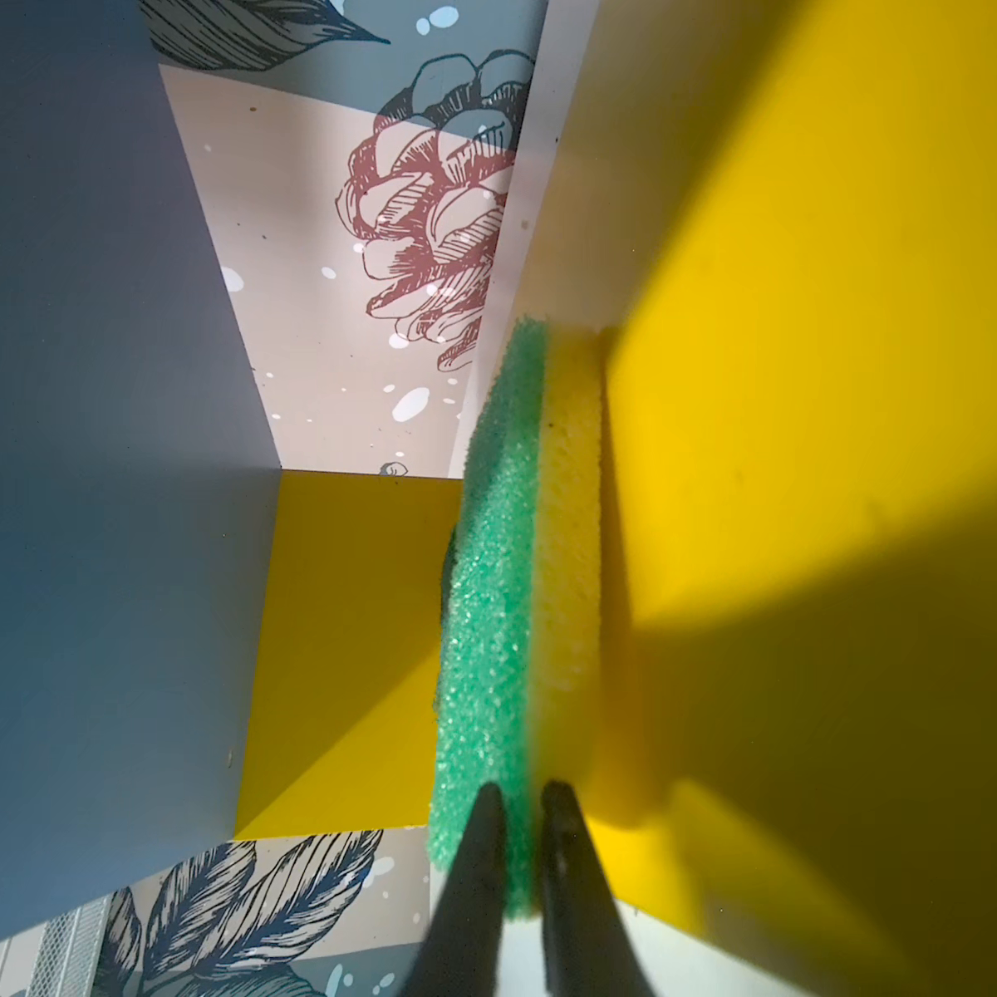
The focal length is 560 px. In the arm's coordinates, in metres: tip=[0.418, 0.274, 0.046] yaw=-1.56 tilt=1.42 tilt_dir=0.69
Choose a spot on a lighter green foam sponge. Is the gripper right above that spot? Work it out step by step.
Lighter green foam sponge: at (521, 631)
Where the gripper would land: (654, 810)
Gap right in the image ≈ -0.001 m
Gap up in the image ≈ 0.029 m
Image right, in the arm's axes = (cos(yaw), sin(yaw)) = (cos(-1.56), sin(-1.56)) = (0.011, -1.000)
Image up, in the arm's axes = (-sin(yaw), cos(yaw)) = (1.000, 0.011)
Move = gap right × image right + gap up × image up = -0.001 × (0.011, -1.000) + 0.029 × (1.000, 0.011) = (0.029, 0.001) m
New position = tip + move = (0.418, 0.274) + (0.029, 0.001) = (0.447, 0.275) m
Distance to move = √(0.029² + 0.001²) = 0.029 m
Lined up (within 0.02 m)? 0.029 ≥ 0.02, so no
